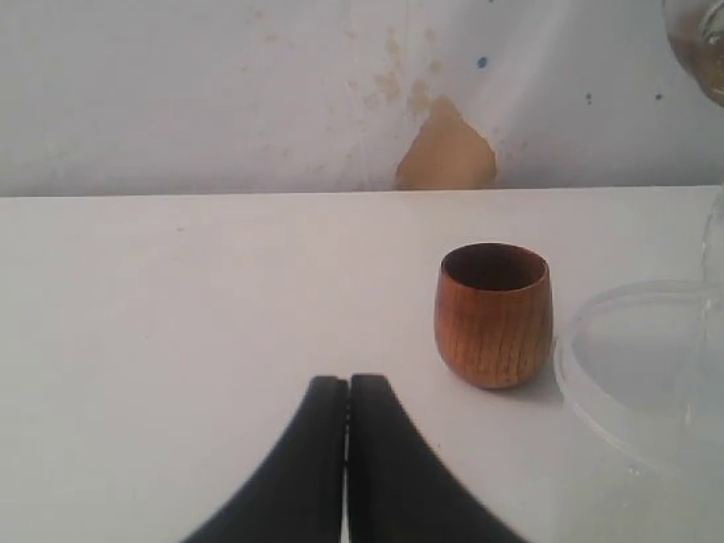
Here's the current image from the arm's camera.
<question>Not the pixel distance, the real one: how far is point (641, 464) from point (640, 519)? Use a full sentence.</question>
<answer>A straight line from point (641, 464) to point (640, 519) would be 3.5 centimetres long.</answer>
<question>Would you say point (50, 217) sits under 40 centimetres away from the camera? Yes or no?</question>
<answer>No</answer>
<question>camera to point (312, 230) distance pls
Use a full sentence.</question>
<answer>Point (312, 230) is at a depth of 62.8 centimetres.</answer>
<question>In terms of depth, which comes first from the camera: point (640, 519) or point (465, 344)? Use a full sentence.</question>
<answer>Between point (640, 519) and point (465, 344), the one more in the foreground is point (640, 519).</answer>
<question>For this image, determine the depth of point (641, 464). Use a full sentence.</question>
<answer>The estimated depth of point (641, 464) from the camera is 37.4 centimetres.</answer>
